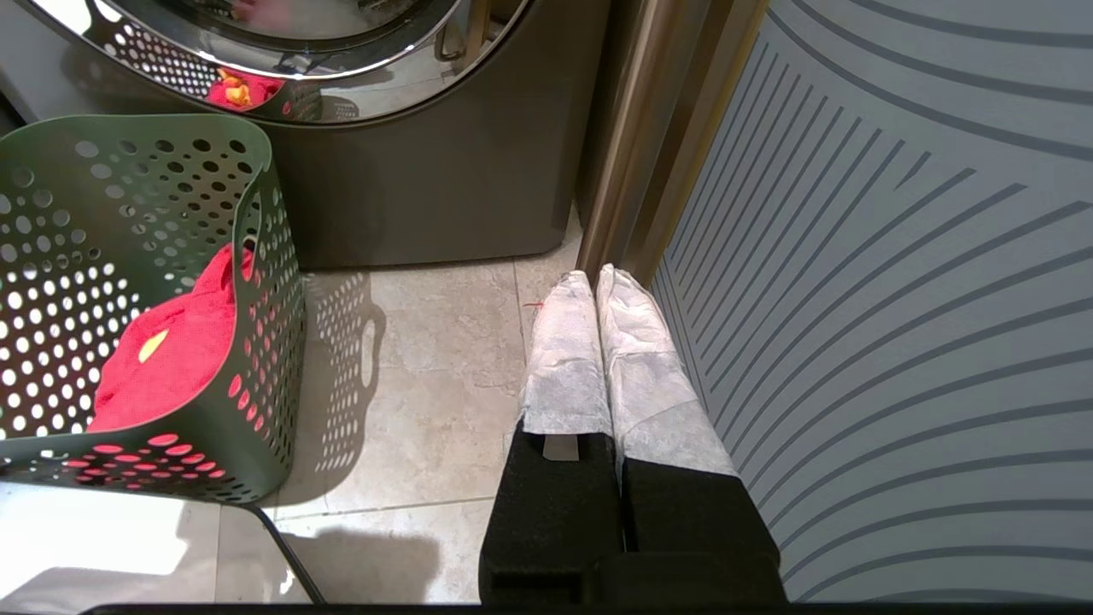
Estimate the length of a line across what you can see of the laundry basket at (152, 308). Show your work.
True span: about 40.3 cm
Endpoints: (152, 116), (152, 491)
Span in the image = 491 - 116 = 375 px
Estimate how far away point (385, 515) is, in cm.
68.1
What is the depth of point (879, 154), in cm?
20.9
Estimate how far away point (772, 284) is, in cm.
28.1
